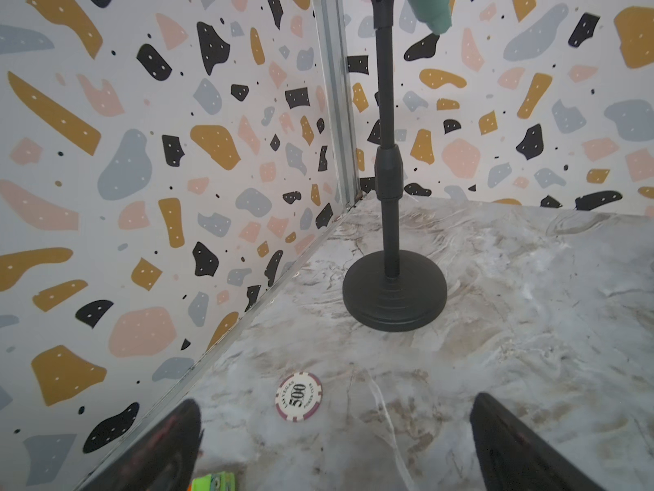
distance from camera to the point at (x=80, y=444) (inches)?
Estimated at 10.0 inches.

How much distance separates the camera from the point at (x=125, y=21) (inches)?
The depth is 9.6 inches.

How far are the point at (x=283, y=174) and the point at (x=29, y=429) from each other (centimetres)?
approx 36.0 centimetres

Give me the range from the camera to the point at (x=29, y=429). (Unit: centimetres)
Roughly 22.4 centimetres.

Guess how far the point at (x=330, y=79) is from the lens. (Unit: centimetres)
I'd say 46.0 centimetres.

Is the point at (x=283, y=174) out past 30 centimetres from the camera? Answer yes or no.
yes

